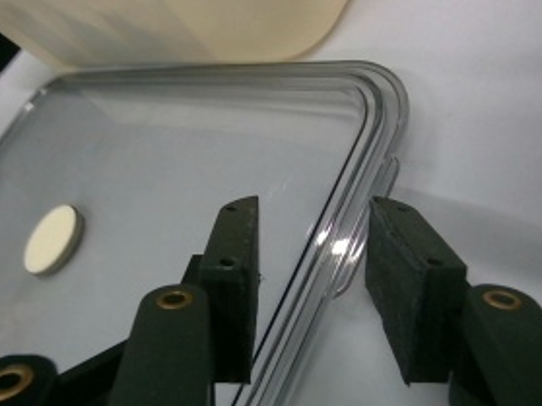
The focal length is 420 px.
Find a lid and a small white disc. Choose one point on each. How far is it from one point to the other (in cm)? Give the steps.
Lid: at (140, 146), depth ≈ 20.8 cm
Small white disc: at (57, 230), depth ≈ 19.9 cm
Difference across the image ≈ 5.5 cm
Depth difference = 20.8 - 19.9 = 0.9 cm
Straight-line distance = sqrt(difference across the image^2 + depth difference^2) = sqrt(5.5^2 + 0.9^2) = 5.6 cm
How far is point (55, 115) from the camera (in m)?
0.283
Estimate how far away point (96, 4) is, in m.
0.200
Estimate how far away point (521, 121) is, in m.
0.115
